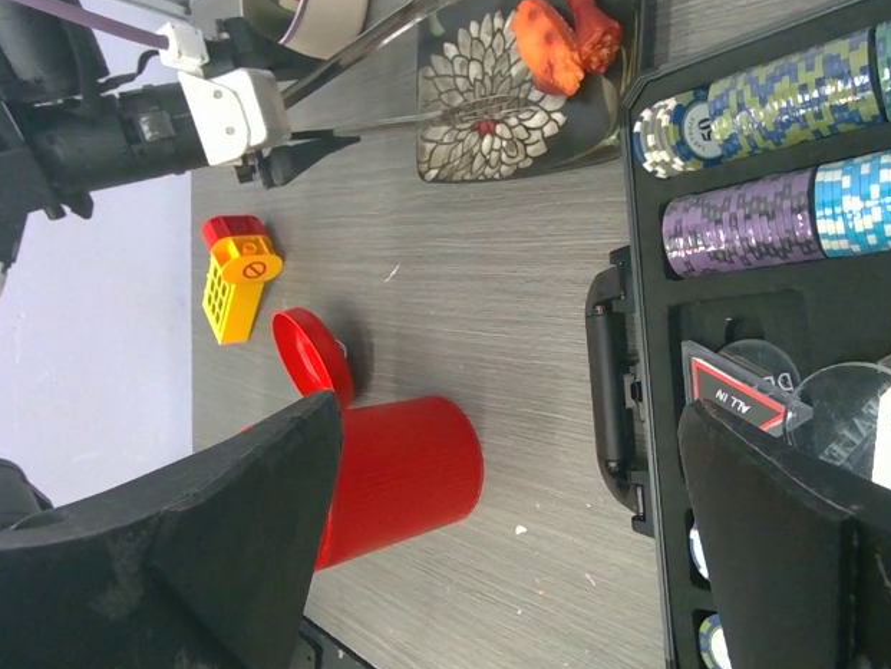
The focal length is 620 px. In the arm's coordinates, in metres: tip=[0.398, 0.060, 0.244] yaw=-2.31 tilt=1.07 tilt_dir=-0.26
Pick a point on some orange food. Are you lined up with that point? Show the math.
Orange food: pixel (547, 45)
Going straight down, the gripper lands at: (765, 379)
Gap right in the picture ~ -0.136 m
Gap up in the picture ~ 0.205 m
Picture right, in the arm's axes = (cos(yaw), sin(yaw)) = (cos(-2.31), sin(-2.31)) = (-0.674, -0.739)
Picture up, in the arm's axes = (-sin(yaw), cos(yaw)) = (0.739, -0.674)
Move = gap right * picture right + gap up * picture up = -0.136 * (-0.674, -0.739) + 0.205 * (0.739, -0.674) = (0.243, -0.038) m
Target = tip + move = (0.398, 0.060) + (0.243, -0.038) = (0.641, 0.022) m
Length of the move = sqrt(0.243**2 + (-0.038)**2) = 0.246 m
Lined up (within 0.02 m)? 0.246 >= 0.02, so no
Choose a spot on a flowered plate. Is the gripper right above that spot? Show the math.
Flowered plate: pixel (547, 138)
Going straight down, the gripper lands at: (765, 379)
Gap right in the picture ~ -0.150 m
Gap up in the picture ~ 0.154 m
Picture right, in the arm's axes = (cos(yaw), sin(yaw)) = (cos(-2.31), sin(-2.31)) = (-0.674, -0.739)
Picture up, in the arm's axes = (-sin(yaw), cos(yaw)) = (0.739, -0.674)
Move = gap right * picture right + gap up * picture up = -0.150 * (-0.674, -0.739) + 0.154 * (0.739, -0.674) = (0.215, 0.007) m
Target = tip + move = (0.398, 0.060) + (0.215, 0.007) = (0.613, 0.067) m
Length of the move = sqrt(0.215**2 + 0.007**2) = 0.215 m
Lined up (within 0.02 m)? 0.215 >= 0.02, so no
